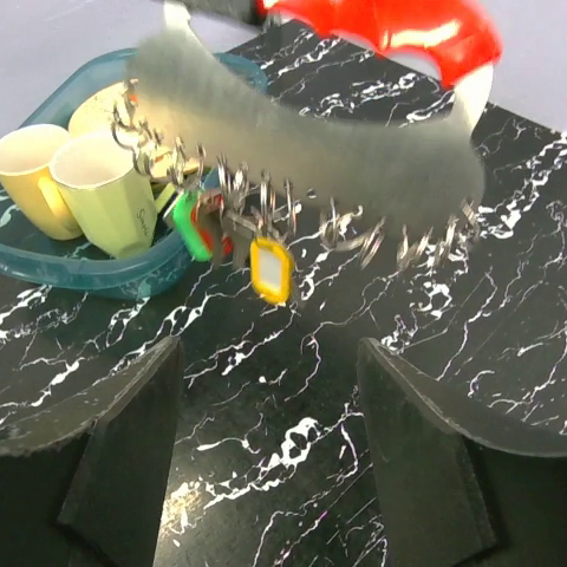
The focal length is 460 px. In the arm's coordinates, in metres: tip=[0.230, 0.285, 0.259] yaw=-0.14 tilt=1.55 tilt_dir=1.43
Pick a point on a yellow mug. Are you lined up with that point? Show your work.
Yellow mug: pixel (19, 156)
Going straight down, the gripper lands at: (297, 524)
Gap right in the picture ≈ -0.262 m
Gap up in the picture ≈ 0.312 m
Picture right, in the arm's axes = (cos(yaw), sin(yaw)) = (cos(-0.14), sin(-0.14)) = (0.990, -0.140)
Picture up, in the arm's axes = (-sin(yaw), cos(yaw)) = (0.140, 0.990)
Move = gap right × picture right + gap up × picture up = -0.262 × (0.990, -0.140) + 0.312 × (0.140, 0.990) = (-0.216, 0.346) m
Target = tip + move = (0.230, 0.285) + (-0.216, 0.346) = (0.014, 0.631) m
Distance to move = √((-0.216)² + 0.346²) = 0.408 m
Lined up (within 0.02 m)? 0.408 ≥ 0.02, so no
